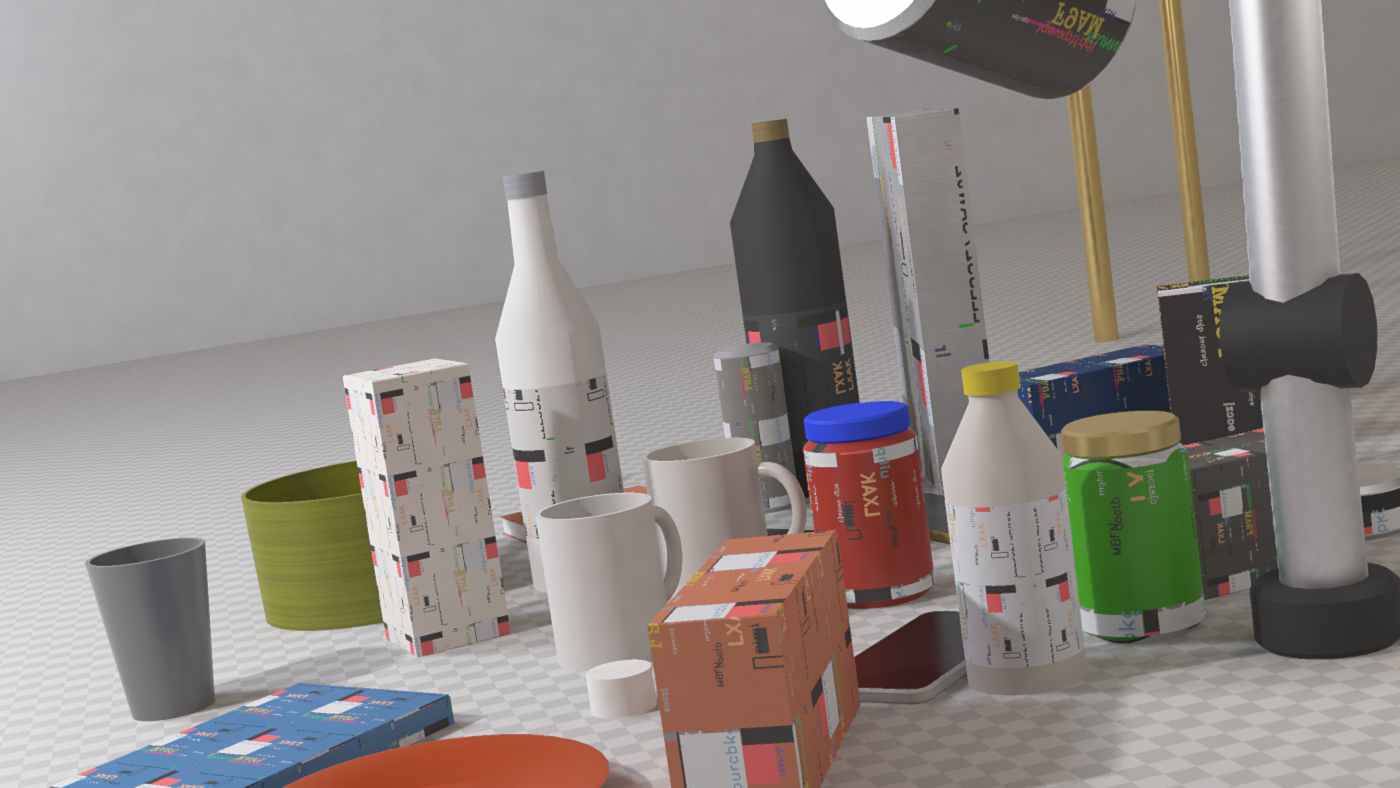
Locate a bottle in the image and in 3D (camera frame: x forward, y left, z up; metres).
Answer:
[551, 372], at (1.454, 0.105, 0.015)

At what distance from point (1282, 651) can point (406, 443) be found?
1.870 feet

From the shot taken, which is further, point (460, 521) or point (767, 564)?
point (460, 521)

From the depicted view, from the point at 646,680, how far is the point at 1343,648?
37.6cm

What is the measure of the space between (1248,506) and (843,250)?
10.039 ft

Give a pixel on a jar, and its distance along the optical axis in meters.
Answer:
[871,500], 1.293 meters

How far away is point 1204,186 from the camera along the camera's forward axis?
15.110 ft

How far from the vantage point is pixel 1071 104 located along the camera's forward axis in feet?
7.653

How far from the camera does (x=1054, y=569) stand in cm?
108.1

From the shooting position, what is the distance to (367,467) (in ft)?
4.498

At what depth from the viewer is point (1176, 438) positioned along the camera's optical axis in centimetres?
114.3

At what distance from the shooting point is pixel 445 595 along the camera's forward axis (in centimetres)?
135.5

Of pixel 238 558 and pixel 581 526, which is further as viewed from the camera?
pixel 238 558

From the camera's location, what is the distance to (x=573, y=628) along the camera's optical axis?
4.123ft

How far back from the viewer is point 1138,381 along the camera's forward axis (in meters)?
1.521

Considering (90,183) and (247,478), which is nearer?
(247,478)

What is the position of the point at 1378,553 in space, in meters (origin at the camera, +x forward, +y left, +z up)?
(1.269, -0.420, -0.099)

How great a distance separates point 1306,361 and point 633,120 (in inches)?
129.14

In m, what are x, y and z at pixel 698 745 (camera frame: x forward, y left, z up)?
(0.951, 0.001, -0.163)
